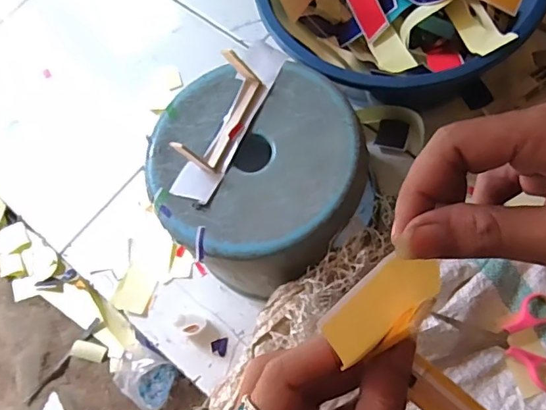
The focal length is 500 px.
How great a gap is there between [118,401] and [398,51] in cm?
62.7

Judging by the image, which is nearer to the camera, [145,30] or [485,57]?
[485,57]

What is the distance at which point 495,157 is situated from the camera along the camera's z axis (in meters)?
0.186

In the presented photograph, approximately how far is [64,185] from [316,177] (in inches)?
17.01

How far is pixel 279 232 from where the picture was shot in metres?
0.486

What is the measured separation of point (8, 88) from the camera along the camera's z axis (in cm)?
84.8

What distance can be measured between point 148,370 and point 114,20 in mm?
536

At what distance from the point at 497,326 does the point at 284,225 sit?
0.790 feet

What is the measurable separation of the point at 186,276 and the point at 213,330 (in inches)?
3.15

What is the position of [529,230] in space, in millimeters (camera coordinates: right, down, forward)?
(97, 10, 176)

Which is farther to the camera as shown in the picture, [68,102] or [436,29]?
[68,102]

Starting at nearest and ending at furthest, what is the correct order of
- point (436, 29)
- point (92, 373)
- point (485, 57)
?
point (485, 57) → point (436, 29) → point (92, 373)

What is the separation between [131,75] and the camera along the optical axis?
79.4 cm

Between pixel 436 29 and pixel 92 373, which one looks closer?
pixel 436 29

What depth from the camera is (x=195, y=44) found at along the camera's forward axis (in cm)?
79.0

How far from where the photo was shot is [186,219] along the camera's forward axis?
51.3 centimetres

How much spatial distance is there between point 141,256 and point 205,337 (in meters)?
0.146

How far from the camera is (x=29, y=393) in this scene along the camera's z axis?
0.763 m

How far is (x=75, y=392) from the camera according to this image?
0.758 meters

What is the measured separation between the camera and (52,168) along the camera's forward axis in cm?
78.0

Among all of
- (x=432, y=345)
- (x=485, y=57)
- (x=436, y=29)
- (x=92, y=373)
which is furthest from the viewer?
(x=92, y=373)

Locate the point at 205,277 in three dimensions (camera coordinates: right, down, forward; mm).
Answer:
(-82, 95, 663)

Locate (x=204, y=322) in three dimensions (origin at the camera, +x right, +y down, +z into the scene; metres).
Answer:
(-0.081, 0.148, 0.639)
